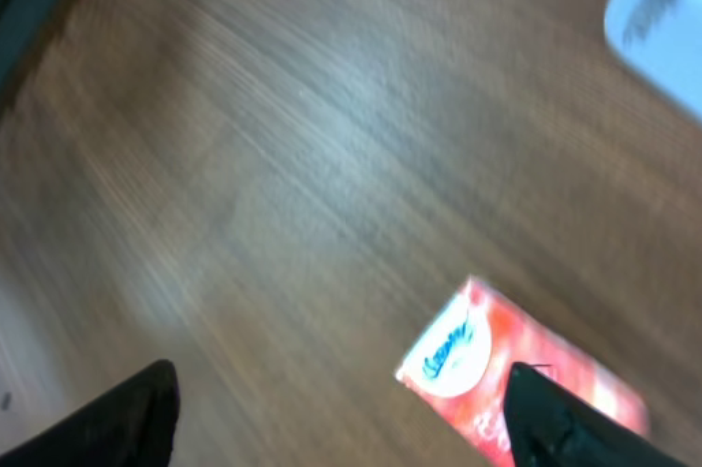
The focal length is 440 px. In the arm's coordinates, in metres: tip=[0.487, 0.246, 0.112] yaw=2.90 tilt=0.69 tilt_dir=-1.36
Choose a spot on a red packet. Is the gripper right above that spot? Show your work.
Red packet: pixel (484, 335)
Spot straight below the gripper: (421, 344)
Offset right in the image ~ 0.025 m
Offset up in the image ~ 0.005 m
Image right, in the arm's axes = (cos(yaw), sin(yaw)) = (cos(2.90), sin(2.90)) = (-0.971, 0.239)
Image up, in the arm's axes = (-sin(yaw), cos(yaw)) = (-0.239, -0.971)
Move = offset right * image right + offset up * image up = 0.025 * (-0.971, 0.239) + 0.005 * (-0.239, -0.971) = (-0.025, 0.001) m
New position = tip + move = (0.487, 0.246) + (-0.025, 0.001) = (0.462, 0.247) m
Length of the move = sqrt((-0.025)**2 + 0.001**2) = 0.025 m
Lined up (within 0.02 m)? 0.025 >= 0.02, so no
